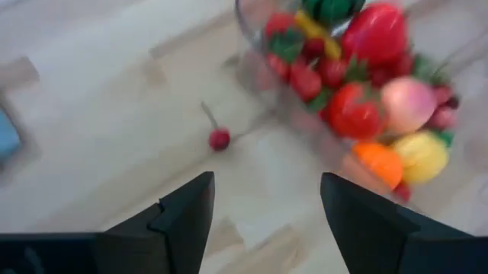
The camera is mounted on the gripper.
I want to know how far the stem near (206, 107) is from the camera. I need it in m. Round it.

about 0.25 meters

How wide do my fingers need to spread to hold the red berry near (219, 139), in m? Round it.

about 0.02 meters

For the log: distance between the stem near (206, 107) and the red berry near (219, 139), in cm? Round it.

about 4 centimeters

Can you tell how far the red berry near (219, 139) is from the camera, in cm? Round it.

about 23 centimeters

